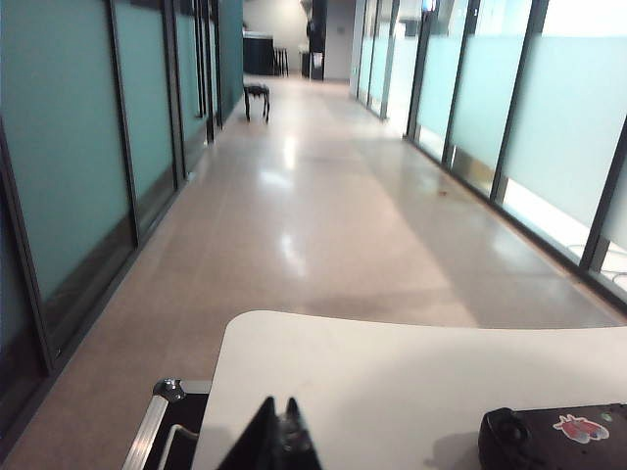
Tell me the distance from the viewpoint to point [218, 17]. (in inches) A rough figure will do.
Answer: Around 177 in.
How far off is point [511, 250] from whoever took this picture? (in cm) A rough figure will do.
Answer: 259 cm from the camera.
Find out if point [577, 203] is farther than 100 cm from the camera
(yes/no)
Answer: yes
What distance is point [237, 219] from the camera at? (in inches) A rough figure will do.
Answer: The camera is 109 in from point [237, 219].
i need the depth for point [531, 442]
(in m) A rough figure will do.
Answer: That's 0.40 m.
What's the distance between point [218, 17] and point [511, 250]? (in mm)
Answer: Around 3673 mm.
